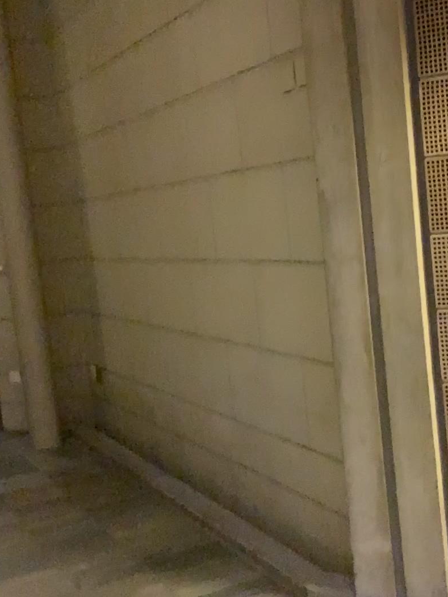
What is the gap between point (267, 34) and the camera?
3.63 m

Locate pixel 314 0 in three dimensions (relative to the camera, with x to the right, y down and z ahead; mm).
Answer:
(300, -987, 2990)

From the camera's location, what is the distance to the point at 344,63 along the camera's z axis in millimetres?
2964

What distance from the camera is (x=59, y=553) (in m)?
4.12

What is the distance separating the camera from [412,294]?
2.98 meters

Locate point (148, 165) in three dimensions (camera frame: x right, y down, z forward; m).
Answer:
(-0.41, -0.73, 5.04)

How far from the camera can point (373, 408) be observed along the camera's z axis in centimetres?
310

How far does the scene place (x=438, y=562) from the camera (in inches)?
121

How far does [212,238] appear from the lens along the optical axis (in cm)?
441

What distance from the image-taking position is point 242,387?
170 inches

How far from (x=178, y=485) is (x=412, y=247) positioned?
95.9 inches

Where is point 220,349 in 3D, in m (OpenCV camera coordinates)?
(-0.01, 0.25, 4.49)

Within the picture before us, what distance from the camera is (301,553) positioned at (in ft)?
12.8
